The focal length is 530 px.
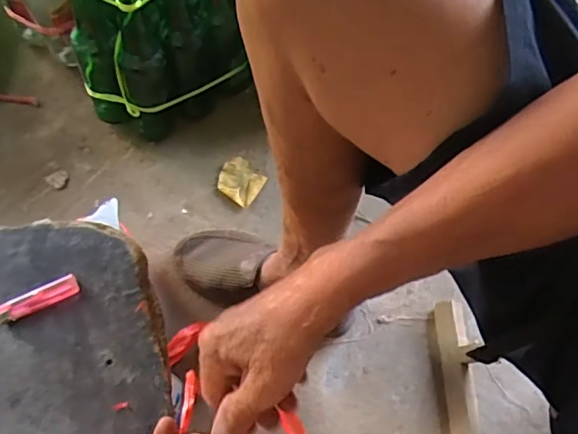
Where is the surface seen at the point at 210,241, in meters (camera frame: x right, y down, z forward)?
(-0.116, 0.036, 0.776)

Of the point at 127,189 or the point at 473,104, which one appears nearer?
the point at 473,104

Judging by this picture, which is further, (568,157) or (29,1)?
(29,1)

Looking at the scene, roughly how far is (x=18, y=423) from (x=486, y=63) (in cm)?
49.5

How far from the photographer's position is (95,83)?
31.97 inches

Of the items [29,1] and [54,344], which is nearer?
[54,344]

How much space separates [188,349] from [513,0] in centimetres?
56.7

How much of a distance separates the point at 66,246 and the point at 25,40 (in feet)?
2.091

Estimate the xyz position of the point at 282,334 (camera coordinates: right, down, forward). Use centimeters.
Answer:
(-0.4, 7.7, 34.3)

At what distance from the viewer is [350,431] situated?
0.693 meters

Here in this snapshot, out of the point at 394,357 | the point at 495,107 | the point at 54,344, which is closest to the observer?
the point at 495,107

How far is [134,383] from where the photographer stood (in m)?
0.499

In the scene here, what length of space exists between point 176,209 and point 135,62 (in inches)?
9.18

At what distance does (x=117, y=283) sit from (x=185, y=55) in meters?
0.419

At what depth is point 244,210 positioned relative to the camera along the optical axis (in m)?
0.832

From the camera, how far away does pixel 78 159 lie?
0.906 m

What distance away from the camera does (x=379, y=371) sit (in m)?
0.739

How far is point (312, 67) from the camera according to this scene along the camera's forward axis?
379 millimetres

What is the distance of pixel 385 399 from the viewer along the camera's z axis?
718mm

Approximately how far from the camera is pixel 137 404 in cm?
48.8

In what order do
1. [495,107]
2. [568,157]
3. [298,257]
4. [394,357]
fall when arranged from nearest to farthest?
1. [568,157]
2. [495,107]
3. [298,257]
4. [394,357]

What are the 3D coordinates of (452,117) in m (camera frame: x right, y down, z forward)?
(0.111, -0.067, 0.359)

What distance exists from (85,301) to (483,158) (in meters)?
0.404
